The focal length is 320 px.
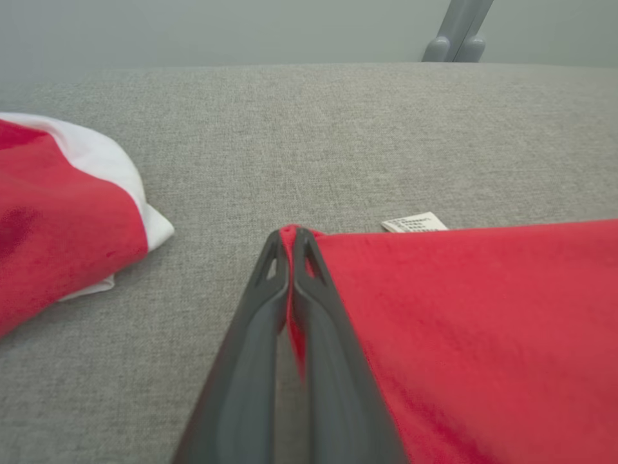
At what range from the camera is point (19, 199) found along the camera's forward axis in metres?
0.078

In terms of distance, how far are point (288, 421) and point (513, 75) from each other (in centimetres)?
28.2

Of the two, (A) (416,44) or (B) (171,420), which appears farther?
(A) (416,44)

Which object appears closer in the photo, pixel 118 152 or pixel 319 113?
pixel 118 152

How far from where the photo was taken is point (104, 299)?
0.378 ft

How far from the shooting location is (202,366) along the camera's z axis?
0.352ft

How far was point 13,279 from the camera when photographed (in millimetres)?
86

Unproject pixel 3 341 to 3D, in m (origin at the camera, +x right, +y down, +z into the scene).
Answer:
(-0.113, 0.041, 0.104)

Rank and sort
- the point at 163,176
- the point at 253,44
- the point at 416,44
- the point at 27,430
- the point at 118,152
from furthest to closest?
1. the point at 416,44
2. the point at 253,44
3. the point at 163,176
4. the point at 118,152
5. the point at 27,430

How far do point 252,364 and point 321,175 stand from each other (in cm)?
11.4

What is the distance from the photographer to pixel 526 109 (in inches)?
8.41

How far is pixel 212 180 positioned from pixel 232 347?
107mm

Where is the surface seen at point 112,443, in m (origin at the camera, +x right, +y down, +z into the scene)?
(-0.062, 0.067, 0.093)

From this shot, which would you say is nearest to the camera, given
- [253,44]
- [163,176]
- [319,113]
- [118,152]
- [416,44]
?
[118,152]

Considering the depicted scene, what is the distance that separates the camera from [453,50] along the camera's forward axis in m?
0.563

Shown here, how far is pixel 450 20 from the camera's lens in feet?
1.686

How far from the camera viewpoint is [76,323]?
11.0cm

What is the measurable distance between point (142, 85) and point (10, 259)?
163 millimetres

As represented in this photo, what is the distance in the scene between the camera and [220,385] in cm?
5.6

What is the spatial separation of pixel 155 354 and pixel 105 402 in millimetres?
21

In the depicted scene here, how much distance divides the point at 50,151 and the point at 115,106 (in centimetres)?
9.2

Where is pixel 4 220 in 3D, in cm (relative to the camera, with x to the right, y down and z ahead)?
(-8.3, -0.3, 7.6)

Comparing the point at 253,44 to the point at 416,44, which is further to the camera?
the point at 416,44
